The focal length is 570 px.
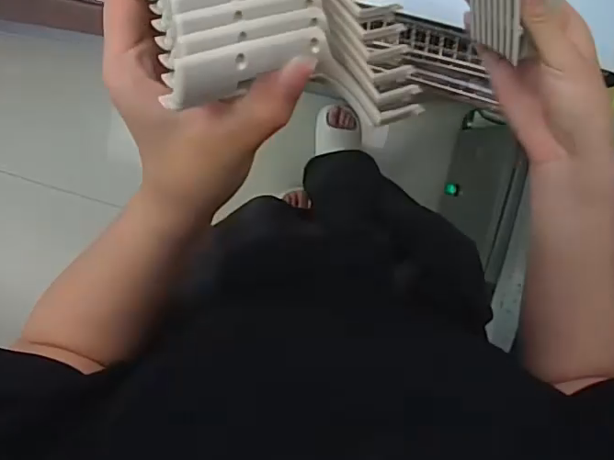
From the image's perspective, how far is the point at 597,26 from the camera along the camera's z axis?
43.4cm

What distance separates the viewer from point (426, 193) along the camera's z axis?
54.18 inches

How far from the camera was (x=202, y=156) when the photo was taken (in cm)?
22.0

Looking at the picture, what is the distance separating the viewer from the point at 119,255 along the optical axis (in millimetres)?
285

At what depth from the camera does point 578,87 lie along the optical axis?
0.282 meters
